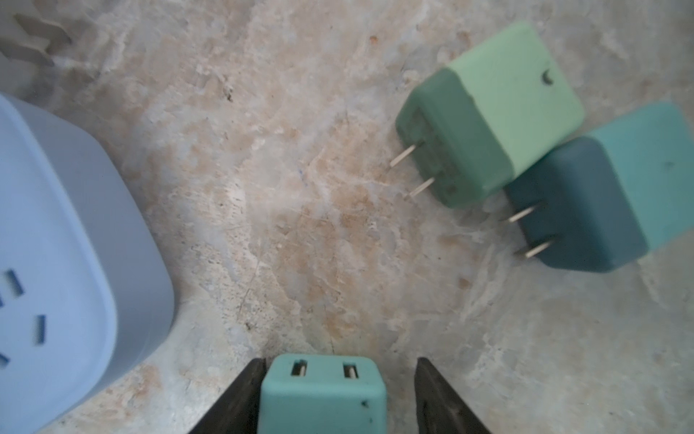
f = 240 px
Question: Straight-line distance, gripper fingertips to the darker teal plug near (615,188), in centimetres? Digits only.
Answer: 11.0

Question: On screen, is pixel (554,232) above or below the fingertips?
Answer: Above

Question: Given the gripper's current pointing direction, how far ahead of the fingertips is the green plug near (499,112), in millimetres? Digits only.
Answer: 21

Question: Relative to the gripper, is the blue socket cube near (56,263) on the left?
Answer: Yes

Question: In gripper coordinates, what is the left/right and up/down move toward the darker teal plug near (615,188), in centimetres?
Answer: 8.8 to the right, then 6.5 up

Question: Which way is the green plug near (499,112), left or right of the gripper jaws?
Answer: right

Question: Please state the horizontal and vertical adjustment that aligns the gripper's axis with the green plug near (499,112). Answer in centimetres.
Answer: 5.2 to the right, then 8.5 up

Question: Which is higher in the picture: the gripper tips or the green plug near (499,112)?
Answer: The green plug near (499,112)

